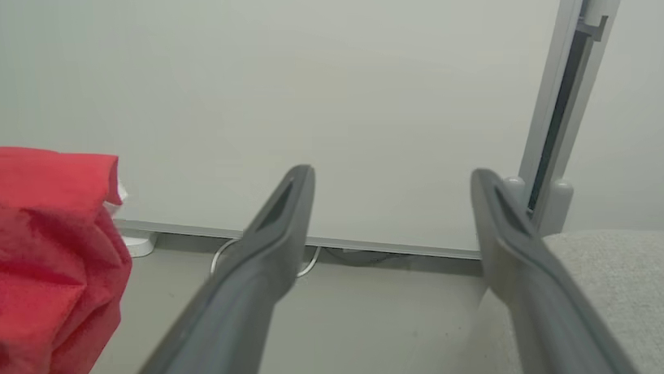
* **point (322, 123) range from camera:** 24.4 inches
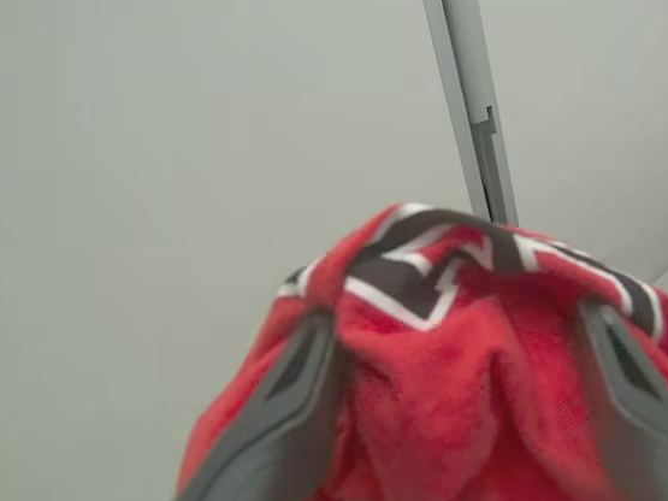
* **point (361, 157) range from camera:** 24.8 inches
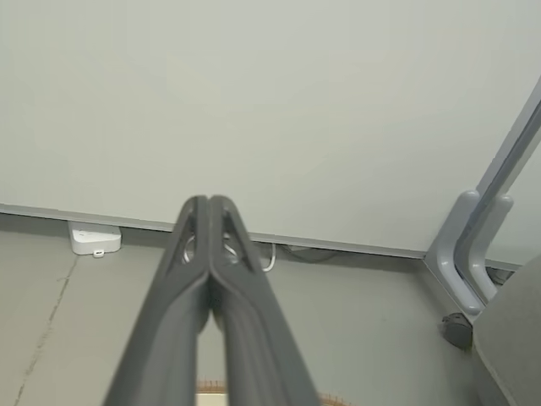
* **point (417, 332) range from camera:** 32.7 inches
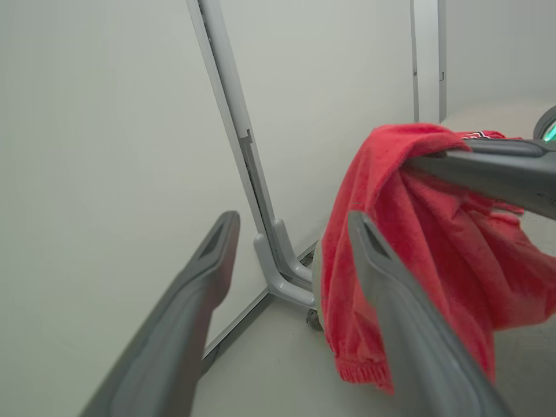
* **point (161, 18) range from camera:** 19.3 inches
